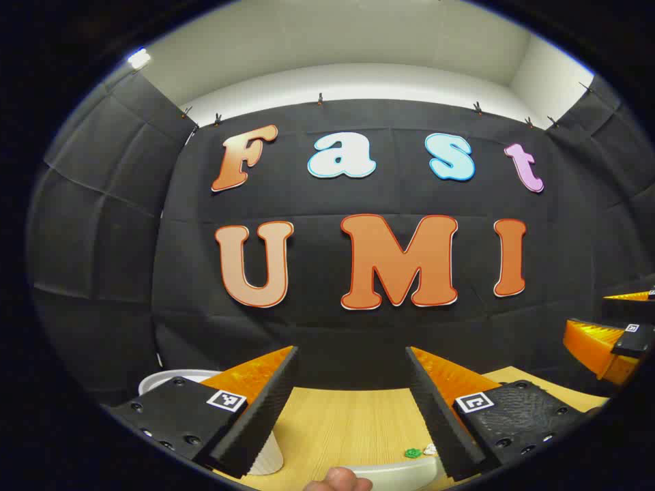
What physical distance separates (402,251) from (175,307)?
0.91m

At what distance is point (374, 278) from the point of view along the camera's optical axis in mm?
650

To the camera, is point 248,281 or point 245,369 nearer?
point 245,369

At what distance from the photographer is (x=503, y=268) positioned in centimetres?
60.7

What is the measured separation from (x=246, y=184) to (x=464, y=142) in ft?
2.90

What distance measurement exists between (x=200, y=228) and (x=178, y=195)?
0.26m

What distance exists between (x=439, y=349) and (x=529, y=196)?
829mm

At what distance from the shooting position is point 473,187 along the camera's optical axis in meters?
0.64

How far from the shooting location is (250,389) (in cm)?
8.2

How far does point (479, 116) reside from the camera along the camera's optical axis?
66.4cm

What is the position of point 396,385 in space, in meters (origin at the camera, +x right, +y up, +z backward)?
(0.238, -0.586, -0.615)

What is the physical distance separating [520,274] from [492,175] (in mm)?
466

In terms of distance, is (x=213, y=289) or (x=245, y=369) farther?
(x=213, y=289)

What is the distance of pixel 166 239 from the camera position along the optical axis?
0.78 metres

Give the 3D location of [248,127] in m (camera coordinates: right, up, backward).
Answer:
(-0.381, 0.611, -0.823)

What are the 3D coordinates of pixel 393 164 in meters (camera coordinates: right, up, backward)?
(0.222, 0.323, -0.683)

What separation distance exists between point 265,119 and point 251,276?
0.77m

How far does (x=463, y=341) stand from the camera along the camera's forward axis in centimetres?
59.7

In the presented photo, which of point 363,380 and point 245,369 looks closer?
point 245,369

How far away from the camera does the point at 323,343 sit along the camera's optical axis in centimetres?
64.4

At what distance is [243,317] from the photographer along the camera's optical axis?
0.70 m
